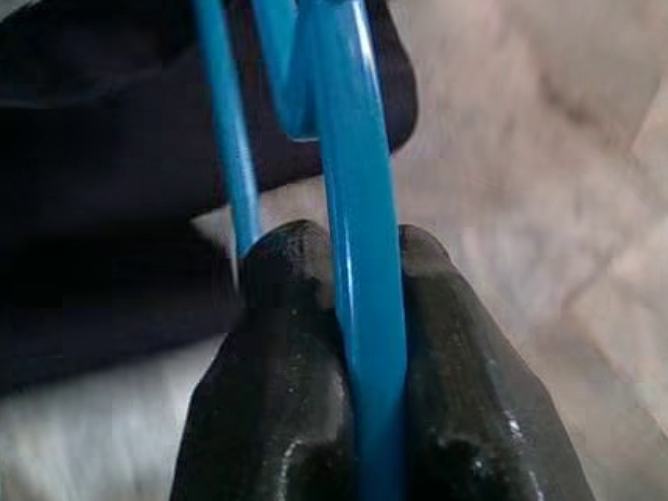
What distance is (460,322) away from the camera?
66mm

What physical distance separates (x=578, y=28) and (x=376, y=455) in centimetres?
84.9

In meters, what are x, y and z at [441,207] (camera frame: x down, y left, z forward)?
(-0.054, -0.133, 0.792)

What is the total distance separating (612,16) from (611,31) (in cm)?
2.2

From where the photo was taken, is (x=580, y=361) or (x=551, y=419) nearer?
(x=551, y=419)

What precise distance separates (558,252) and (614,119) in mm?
179

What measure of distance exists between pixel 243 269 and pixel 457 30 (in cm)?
83.4

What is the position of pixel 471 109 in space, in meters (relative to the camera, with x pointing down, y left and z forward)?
(-0.181, -0.175, 0.810)

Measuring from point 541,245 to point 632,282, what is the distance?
0.341 feet

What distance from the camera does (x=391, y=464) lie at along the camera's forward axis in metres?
0.063

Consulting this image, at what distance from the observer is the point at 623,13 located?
78.7 centimetres

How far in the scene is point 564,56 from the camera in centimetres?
79.3

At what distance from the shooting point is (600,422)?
0.684 m

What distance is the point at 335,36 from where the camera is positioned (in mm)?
71

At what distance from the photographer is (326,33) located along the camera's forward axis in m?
0.071

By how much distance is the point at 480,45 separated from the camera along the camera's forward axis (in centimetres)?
82.4

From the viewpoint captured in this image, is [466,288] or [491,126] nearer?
[466,288]

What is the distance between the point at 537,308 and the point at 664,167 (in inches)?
8.54

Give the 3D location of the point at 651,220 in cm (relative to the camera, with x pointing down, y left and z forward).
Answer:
(-3.4, -35.5, 71.7)

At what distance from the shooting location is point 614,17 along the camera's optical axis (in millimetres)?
789
